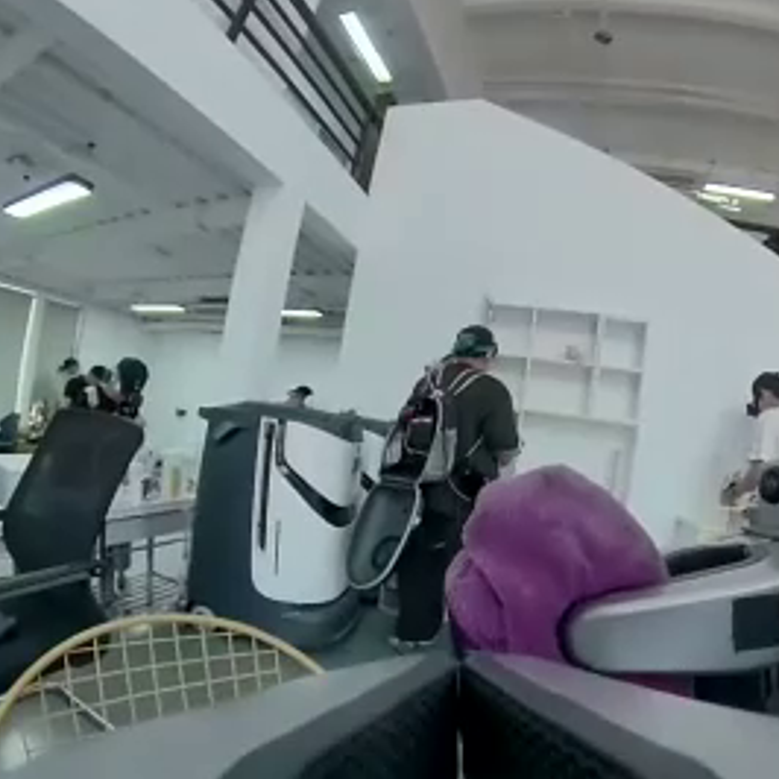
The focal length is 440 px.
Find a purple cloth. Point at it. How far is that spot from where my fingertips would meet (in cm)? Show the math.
Where the fingertips would meet: at (482, 636), depth ≈ 11.0 cm
Purple cloth: at (549, 554), depth ≈ 15.4 cm
Forward = object depth − fingertip depth = 15.4 − 11.0 = 4.4 cm
Right of the fingertips ≈ 2.7 cm
Down from the fingertips ≈ -0.9 cm
Distance = √(forward² + right² + down²) = √(4.4² + 2.7² + (-0.9)²) = 5.2 cm
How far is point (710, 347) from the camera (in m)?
2.502
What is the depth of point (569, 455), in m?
2.608
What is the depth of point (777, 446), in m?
2.197
